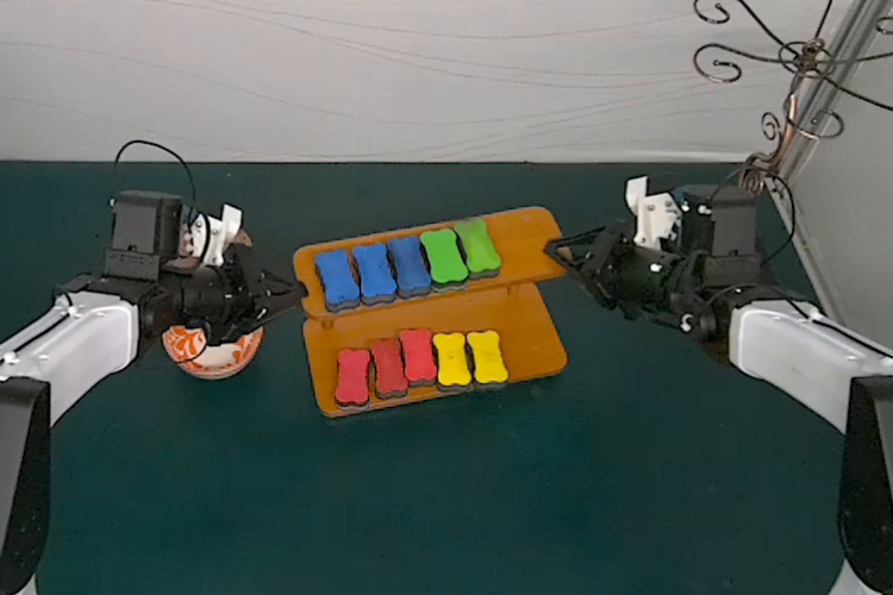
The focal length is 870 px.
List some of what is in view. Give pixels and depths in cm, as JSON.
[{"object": "metal jewelry stand", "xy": [812, 73], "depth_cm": 89.4}]
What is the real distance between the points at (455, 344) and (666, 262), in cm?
27.1
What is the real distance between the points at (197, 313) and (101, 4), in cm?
45.8
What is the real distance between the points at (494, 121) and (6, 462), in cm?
88.0
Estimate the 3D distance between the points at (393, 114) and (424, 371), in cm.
38.8
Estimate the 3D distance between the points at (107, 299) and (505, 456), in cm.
50.2
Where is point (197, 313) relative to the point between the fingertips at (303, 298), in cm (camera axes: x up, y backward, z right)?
-0.9, 9.8, -9.6
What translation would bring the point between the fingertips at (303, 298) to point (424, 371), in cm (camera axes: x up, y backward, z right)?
-8.8, -6.7, 13.5
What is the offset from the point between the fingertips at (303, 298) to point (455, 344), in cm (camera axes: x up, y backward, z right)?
-5.9, -9.1, 17.4
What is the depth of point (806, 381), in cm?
61.9
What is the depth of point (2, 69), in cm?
113.5
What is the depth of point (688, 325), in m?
0.751
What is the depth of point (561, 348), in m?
1.022
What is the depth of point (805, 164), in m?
1.236
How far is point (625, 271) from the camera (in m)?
0.853
